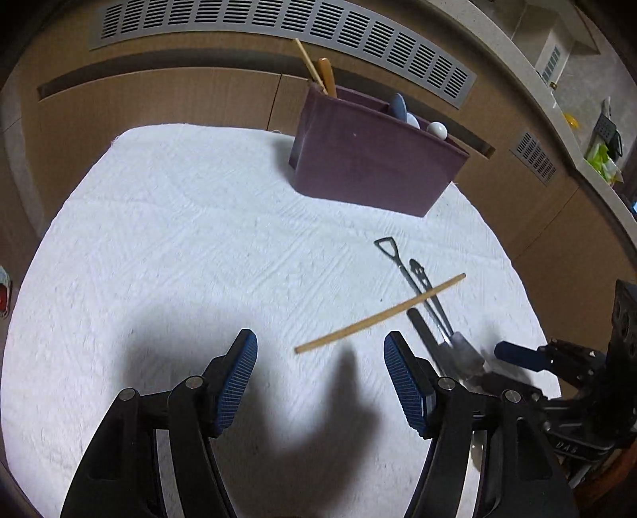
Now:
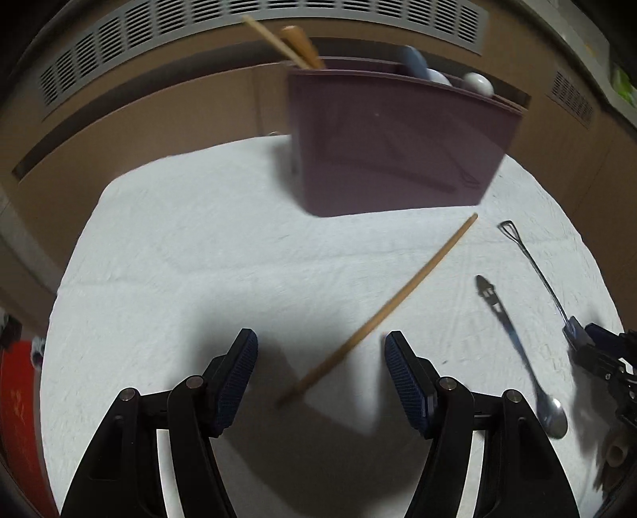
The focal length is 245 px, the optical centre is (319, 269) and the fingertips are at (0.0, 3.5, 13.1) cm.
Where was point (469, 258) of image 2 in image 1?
[406, 247]
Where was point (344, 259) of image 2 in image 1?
[319, 223]
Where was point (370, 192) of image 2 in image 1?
[344, 187]
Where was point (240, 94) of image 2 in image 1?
[261, 92]
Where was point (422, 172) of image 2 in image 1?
[383, 183]
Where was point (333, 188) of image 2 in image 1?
[320, 178]
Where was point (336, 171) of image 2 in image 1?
[325, 167]
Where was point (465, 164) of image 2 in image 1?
[418, 186]
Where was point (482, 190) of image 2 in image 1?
[427, 207]
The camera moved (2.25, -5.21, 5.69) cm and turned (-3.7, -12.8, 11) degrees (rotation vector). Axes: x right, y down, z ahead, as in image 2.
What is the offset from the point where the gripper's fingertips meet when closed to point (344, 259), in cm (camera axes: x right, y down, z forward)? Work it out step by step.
Match in image 1: (319, 223)
Lens distortion: small
Corrected for the turn = (319, 223) rotated by (3.7, 12.8, -11) degrees = (364, 201)
Shift in y = 201 − 259 = -58 px
Pixels from centre = 201 − 269 = -68 px
Depth = (focal length × move down − pixels from centre × move ahead) ÷ shift = (245 × (-5.21) − (-68) × 5.69) ÷ (-58) = (-1276.45 − (-386.92)) ÷ (-58) = -889.53 ÷ (-58) = 15.3 cm
Right of the camera = (x − centre x) × depth ÷ focal length = (344 − 319) × 15.3 ÷ 245 = 1.6 cm
Down from the camera = (y − centre y) × depth ÷ focal length = (259 − 269) × 15.3 ÷ 245 = -0.6 cm
Offset = (right, down, depth) − fingertips = (1.6, -0.6, 15.3) − (0.0, 3.5, 13.1) = (1.6, -4.1, 2.2) cm
Between the fingers? no
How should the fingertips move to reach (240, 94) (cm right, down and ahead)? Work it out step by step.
Match in image 1: (261, 92)
Lens distortion: too large to triangulate
Estimated depth ≈ 20.8 cm
Right of the camera ≈ -8.7 cm
Down from the camera ≈ -19.3 cm
Offset = (right, down, depth) − fingertips = (-8.7, -19.3, 20.8) − (0.0, 3.5, 13.1) = (-8.7, -22.8, 7.7) cm
Between the fingers? no
